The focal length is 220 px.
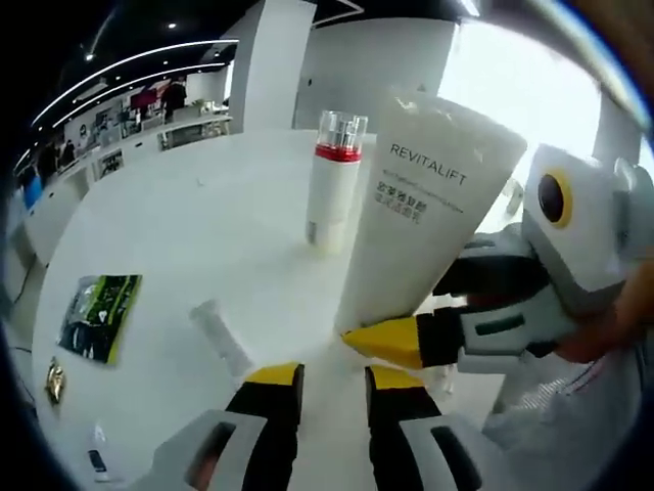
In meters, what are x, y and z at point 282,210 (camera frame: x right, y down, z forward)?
(-0.085, -0.090, 0.327)

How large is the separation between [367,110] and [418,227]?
9.202ft

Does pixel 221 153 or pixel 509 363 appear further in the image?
pixel 221 153

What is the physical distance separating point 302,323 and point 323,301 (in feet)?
0.110

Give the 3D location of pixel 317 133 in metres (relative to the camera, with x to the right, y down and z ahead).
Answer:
(-0.094, -0.657, 0.918)

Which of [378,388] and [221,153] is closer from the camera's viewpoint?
[378,388]

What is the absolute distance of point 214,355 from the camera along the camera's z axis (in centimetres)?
15.1

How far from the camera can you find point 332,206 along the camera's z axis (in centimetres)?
21.9

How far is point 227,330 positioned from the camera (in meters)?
0.143

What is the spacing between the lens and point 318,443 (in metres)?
0.118

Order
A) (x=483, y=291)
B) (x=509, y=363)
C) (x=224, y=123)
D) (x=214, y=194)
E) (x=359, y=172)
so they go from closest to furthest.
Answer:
(x=509, y=363), (x=483, y=291), (x=214, y=194), (x=359, y=172), (x=224, y=123)

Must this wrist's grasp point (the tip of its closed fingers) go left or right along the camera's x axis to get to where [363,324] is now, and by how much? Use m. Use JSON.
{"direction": "right", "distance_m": 0.019}

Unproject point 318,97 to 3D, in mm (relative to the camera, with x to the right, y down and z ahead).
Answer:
(-263, -2454, 2426)

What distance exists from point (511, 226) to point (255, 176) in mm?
458

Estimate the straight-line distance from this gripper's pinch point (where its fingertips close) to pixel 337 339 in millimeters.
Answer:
64

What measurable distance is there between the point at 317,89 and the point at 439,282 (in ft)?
11.248

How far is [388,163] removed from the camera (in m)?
0.073

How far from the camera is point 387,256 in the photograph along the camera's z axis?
9.7 cm

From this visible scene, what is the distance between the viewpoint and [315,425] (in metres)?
0.128

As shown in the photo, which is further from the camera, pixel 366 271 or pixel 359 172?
pixel 359 172

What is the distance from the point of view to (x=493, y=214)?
572mm

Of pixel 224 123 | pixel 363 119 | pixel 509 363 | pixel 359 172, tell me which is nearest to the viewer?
pixel 509 363

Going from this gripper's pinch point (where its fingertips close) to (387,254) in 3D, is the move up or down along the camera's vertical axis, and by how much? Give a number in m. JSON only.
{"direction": "up", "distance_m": 0.056}

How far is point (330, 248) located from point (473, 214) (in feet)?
0.668

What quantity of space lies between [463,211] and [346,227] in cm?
25.4

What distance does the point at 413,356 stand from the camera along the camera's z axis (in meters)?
0.094

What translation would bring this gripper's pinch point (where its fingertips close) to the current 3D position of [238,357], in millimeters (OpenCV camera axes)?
(-66, 13, 7)
